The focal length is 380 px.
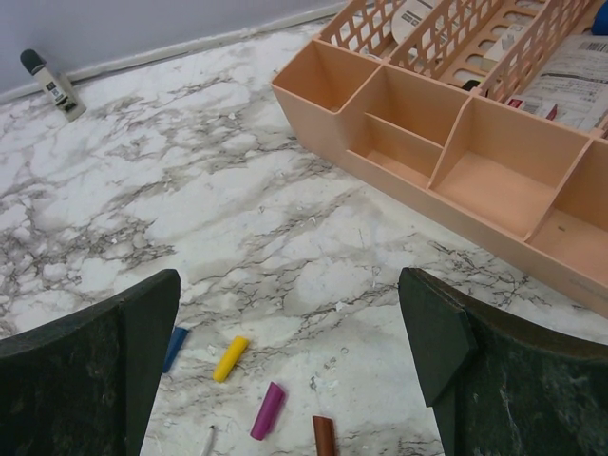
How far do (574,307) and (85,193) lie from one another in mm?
537

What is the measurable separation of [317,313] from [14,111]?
0.664 m

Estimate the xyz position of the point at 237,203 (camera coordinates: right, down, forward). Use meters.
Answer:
(-0.072, -0.028, 0.401)

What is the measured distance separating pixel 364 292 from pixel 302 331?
62 millimetres

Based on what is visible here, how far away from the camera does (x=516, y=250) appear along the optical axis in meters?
0.267

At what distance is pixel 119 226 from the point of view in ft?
1.436

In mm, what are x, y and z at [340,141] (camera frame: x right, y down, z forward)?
(31, -78, 328)

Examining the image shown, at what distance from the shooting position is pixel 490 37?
0.394 metres

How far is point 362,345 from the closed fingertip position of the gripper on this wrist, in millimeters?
175

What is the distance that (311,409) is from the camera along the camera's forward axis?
288 mm

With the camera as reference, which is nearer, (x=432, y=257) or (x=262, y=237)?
(x=432, y=257)

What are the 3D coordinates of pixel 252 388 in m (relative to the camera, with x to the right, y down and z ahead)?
(-0.044, 0.131, 0.309)

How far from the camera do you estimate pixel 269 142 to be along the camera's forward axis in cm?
42.8

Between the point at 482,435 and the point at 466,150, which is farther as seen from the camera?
the point at 466,150

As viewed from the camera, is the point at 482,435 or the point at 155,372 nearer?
the point at 482,435

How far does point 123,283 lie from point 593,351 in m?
0.416

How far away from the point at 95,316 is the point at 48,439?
0.029 m

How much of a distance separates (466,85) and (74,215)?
1.573 ft

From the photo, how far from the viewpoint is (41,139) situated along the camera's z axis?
0.575m

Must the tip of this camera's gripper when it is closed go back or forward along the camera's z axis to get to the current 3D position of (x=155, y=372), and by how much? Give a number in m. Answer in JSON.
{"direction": "back", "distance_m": 0.026}

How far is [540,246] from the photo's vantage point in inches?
11.41

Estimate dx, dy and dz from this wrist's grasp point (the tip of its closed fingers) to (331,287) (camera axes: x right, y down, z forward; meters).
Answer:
(0.029, 0.032, 0.179)

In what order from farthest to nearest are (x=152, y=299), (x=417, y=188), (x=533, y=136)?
1. (x=417, y=188)
2. (x=533, y=136)
3. (x=152, y=299)

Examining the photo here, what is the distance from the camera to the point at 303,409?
290 mm

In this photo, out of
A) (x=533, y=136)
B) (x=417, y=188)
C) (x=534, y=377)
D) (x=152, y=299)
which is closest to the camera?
(x=534, y=377)

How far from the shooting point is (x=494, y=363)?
0.078 m

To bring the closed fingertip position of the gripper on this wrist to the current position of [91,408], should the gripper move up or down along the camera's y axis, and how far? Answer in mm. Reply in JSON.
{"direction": "down", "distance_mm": 23}
